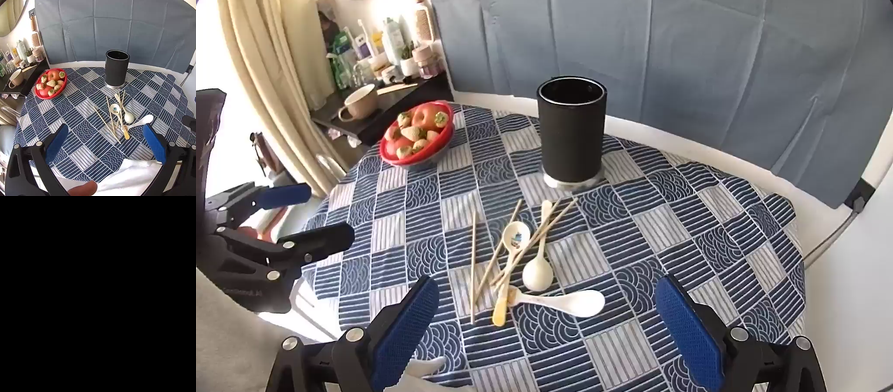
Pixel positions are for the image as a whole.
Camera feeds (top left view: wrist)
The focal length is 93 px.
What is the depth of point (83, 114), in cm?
37.2
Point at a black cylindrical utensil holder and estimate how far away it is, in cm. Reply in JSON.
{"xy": [116, 69], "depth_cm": 37.6}
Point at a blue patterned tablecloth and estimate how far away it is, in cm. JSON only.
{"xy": [78, 120], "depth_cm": 35.3}
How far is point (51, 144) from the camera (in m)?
0.069
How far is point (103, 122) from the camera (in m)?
0.354
